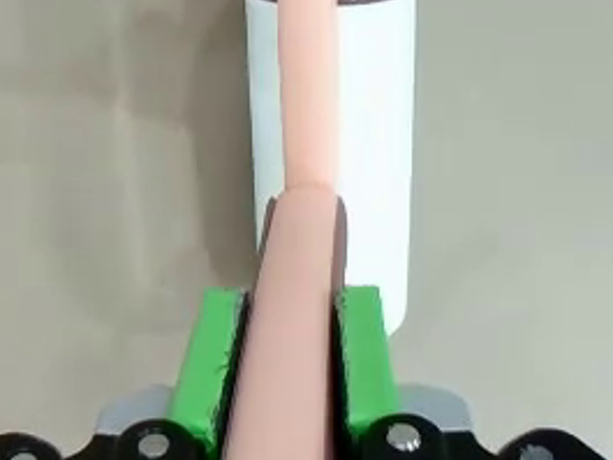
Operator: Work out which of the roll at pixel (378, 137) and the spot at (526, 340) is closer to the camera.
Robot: The roll at pixel (378, 137) is nearer.
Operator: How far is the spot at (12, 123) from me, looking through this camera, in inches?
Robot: It's about 7.8 in away.
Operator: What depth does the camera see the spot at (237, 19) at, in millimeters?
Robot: Approximately 226 mm.
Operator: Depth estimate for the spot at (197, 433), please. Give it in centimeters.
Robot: That's 11.7 cm.
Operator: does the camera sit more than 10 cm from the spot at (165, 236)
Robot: Yes
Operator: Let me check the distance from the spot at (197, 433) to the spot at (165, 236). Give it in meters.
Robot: About 0.128 m.
